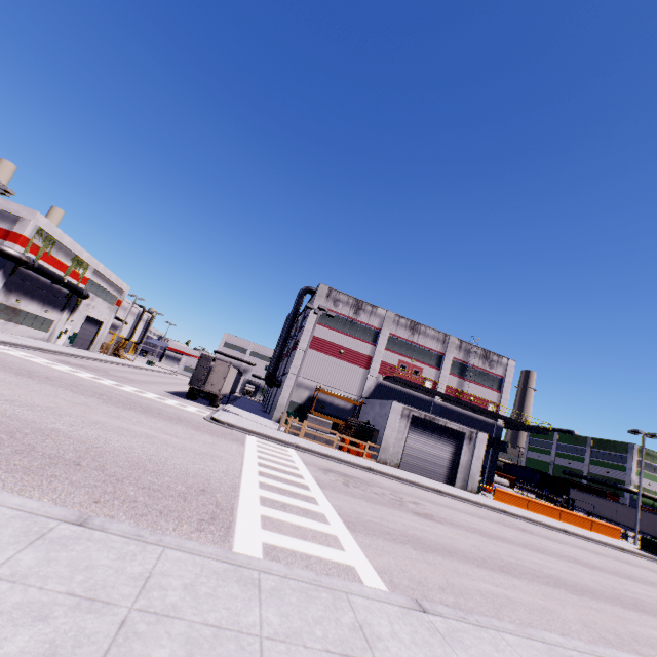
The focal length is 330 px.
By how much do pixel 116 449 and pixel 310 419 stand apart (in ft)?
56.8

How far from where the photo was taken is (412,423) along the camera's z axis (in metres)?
27.0

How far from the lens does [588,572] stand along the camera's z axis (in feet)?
42.5

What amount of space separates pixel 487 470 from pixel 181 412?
3253 centimetres

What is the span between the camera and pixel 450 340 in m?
37.5

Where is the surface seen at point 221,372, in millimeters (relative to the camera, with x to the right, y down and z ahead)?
(-9118, 3708, 27922)

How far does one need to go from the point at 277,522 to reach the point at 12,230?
1434 inches

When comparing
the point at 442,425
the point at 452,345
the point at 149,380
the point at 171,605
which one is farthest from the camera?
the point at 452,345

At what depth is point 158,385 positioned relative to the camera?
105 feet

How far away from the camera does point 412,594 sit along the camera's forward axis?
600cm

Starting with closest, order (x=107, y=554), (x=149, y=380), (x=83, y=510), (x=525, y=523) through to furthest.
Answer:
(x=107, y=554), (x=83, y=510), (x=525, y=523), (x=149, y=380)

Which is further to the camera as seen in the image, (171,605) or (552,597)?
(552,597)

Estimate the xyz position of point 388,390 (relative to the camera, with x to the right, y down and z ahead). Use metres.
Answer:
(6.41, 6.63, 35.06)

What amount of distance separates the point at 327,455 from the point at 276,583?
16.5m

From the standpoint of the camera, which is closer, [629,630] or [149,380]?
[629,630]

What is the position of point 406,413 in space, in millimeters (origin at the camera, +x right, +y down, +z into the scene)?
(6293, 6876, 26672)

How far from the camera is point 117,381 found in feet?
78.2

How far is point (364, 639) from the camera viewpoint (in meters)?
3.86

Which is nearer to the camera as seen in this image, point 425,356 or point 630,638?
point 630,638

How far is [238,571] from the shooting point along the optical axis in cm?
438

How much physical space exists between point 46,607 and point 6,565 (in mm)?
740

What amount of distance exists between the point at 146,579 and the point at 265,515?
414cm

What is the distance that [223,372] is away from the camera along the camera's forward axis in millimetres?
27953
